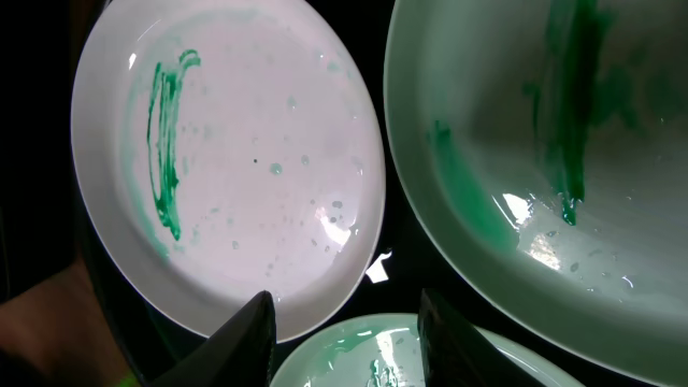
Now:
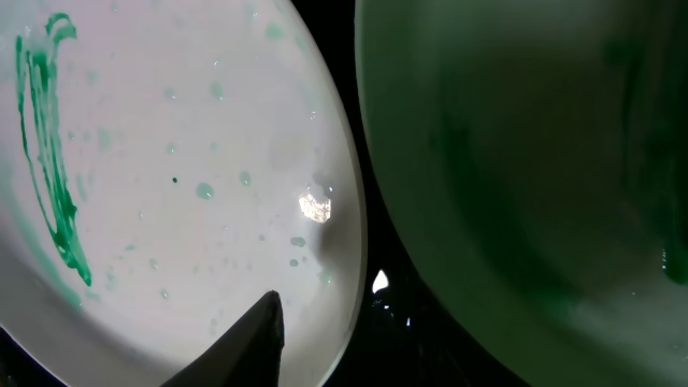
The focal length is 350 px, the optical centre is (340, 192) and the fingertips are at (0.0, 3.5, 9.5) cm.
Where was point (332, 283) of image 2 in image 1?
[358, 233]
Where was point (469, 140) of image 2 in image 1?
[449, 138]
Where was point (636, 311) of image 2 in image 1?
[549, 245]
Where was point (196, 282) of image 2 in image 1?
[260, 235]
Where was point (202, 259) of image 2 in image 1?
[267, 218]
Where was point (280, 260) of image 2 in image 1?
[323, 218]
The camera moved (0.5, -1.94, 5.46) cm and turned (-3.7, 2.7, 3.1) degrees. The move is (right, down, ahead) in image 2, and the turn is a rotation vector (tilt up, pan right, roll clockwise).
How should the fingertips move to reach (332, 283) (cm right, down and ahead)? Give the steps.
Same point in image 1: (358, 233)
Lens distortion: small
Corrected for the turn = (358, 233) rotated by (3.7, -2.7, -3.1) degrees = (343, 210)
Disparity in y = 210 − 283 = -73 px
Pixels from centre = 210 − 192 = 18 px
Depth = (focal length × move down − pixels from centre × move ahead) ÷ disparity = (350 × (-1.94) − 18 × 5.46) ÷ (-73) = (-679 − 98.28) ÷ (-73) = -777.28 ÷ (-73) = 10.6 cm
Right of the camera = (x − centre x) × depth ÷ focal length = (332 − 340) × 10.6 ÷ 350 = -0.2 cm
Down from the camera = (y − centre y) × depth ÷ focal length = (283 − 192) × 10.6 ÷ 350 = 2.8 cm
Offset = (right, down, depth) − fingertips = (-0.2, 2.8, 10.6) − (0.0, 3.5, 9.5) = (-0.2, -0.7, 1.1) cm
Between the fingers? maybe
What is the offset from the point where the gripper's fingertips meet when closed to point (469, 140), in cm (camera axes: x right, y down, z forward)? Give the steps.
Same point in image 1: (449, 138)
Lens distortion: small
Corrected for the turn = (449, 138) rotated by (3.7, -2.7, -3.1) degrees = (429, 110)
Disparity in x = 429 − 469 = -40 px
Pixels from centre = 429 − 340 = 89 px
Depth = (focal length × move right − pixels from centre × move ahead) ÷ disparity = (350 × 0.5 − 89 × 5.46) ÷ (-40) = (175 − 485.94) ÷ (-40) = -310.94 ÷ (-40) = 7.8 cm
Right of the camera = (x − centre x) × depth ÷ focal length = (469 − 340) × 7.8 ÷ 350 = 2.9 cm
Down from the camera = (y − centre y) × depth ÷ focal length = (140 − 192) × 7.8 ÷ 350 = -1.2 cm
Offset = (right, down, depth) − fingertips = (2.9, -1.2, 7.8) − (0.0, 3.5, 9.5) = (2.9, -4.7, -1.7) cm
Between the fingers? no
